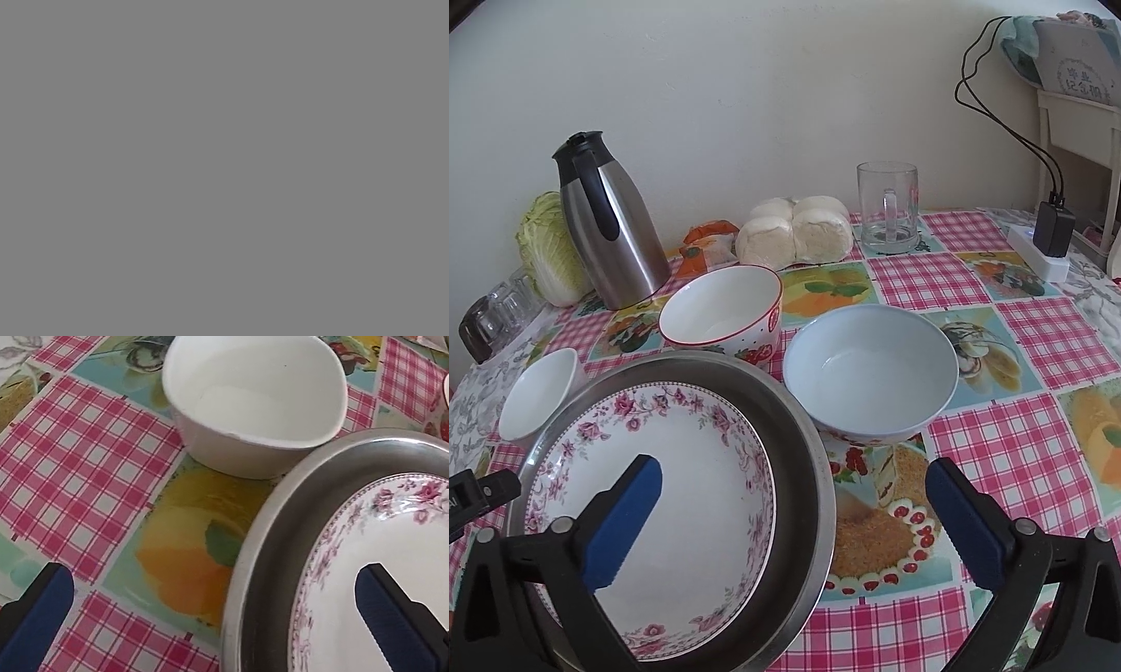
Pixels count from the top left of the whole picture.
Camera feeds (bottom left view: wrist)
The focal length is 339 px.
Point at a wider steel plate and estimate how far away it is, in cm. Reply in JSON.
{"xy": [269, 532], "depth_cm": 14.4}
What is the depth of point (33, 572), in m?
0.177
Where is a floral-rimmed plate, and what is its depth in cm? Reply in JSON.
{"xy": [434, 560], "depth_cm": 17.3}
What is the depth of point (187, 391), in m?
0.226
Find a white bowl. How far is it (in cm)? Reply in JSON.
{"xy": [252, 400], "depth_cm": 25.8}
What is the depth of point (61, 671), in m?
0.150
